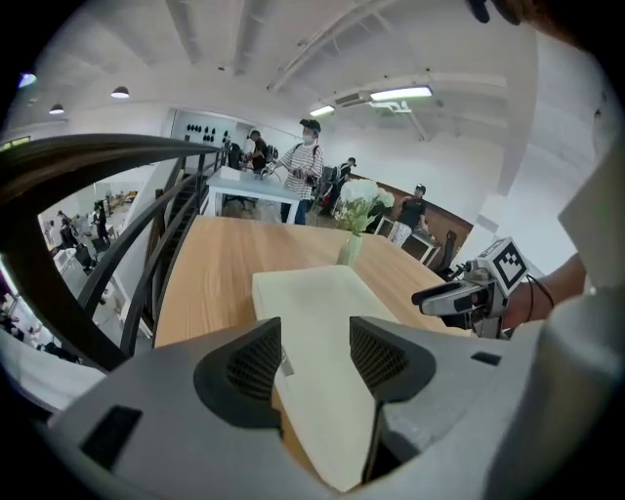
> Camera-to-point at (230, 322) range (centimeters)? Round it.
roughly 22 centimetres
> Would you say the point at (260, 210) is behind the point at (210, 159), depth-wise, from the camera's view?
no
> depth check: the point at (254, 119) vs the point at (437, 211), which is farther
the point at (254, 119)
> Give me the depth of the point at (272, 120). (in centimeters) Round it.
roughly 410 centimetres
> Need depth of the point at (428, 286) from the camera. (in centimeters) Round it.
roughly 59 centimetres
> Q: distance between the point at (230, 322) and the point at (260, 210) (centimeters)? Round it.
roughly 288 centimetres
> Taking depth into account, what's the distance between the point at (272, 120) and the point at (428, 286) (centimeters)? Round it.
roughly 611 centimetres
